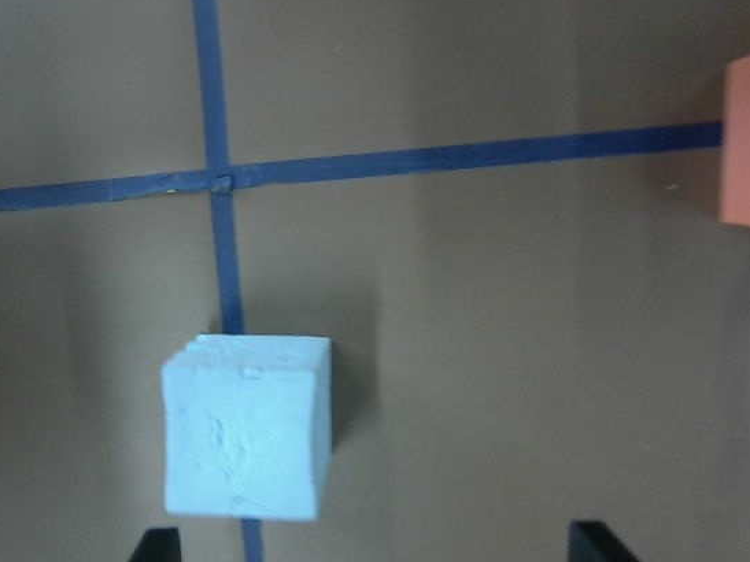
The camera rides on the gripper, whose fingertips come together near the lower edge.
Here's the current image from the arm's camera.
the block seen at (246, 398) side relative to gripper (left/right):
left
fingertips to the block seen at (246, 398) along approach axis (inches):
3.0
